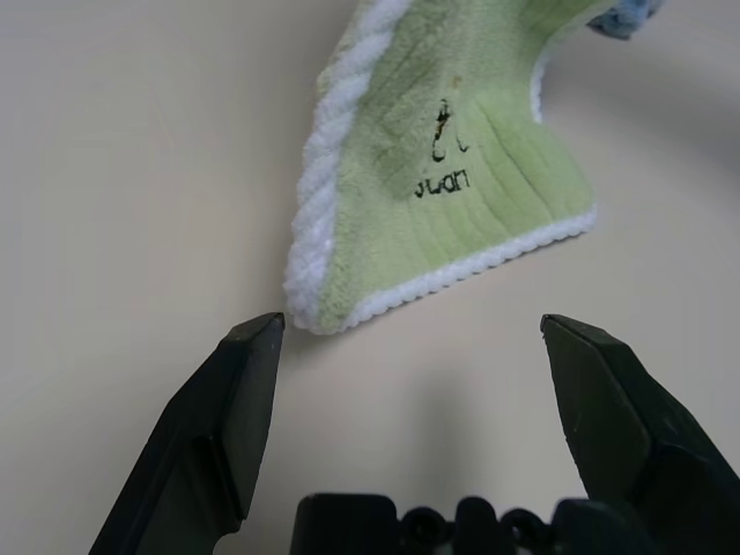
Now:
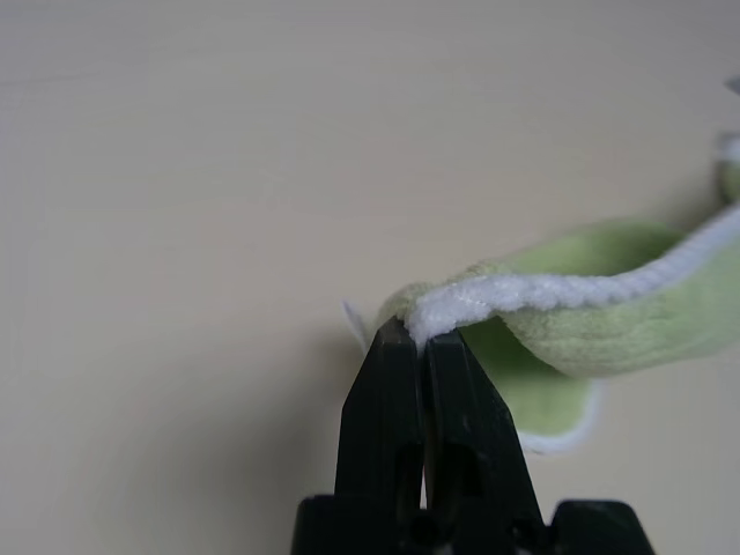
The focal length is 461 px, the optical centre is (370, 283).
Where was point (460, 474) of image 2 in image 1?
on the gripper
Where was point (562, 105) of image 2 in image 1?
[276, 14]
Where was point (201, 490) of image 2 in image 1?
out of view
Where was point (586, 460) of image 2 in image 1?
[368, 410]
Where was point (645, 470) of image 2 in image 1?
[441, 391]
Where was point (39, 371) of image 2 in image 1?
out of view
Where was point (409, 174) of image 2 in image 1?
[79, 130]
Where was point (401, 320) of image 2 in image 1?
on the gripper
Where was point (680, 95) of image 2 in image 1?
out of view
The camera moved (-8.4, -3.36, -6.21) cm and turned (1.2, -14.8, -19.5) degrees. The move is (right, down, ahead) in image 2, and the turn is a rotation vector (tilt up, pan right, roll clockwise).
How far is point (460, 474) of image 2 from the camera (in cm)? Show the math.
Match in image 1: it moves with the camera, so can't triangulate
Depth: about 7.7 cm
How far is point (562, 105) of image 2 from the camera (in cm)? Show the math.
Match in image 1: (276, 14)
Lens distortion: small
With the camera's turn undone = (276, 14) rotated by (-1.2, 14.8, 19.5) degrees = (487, 29)
Shift in y = 29 - 105 = -76 px
Pixels from centre = 29 - 283 = -254 px
Depth = (focal length * move down - pixels from centre * move ahead) / shift = (461 * (-3.36) - (-254) * (-6.21)) / (-76) = (-1548.96 - 1577.34) / (-76) = -3126.3 / (-76) = 41.1 cm
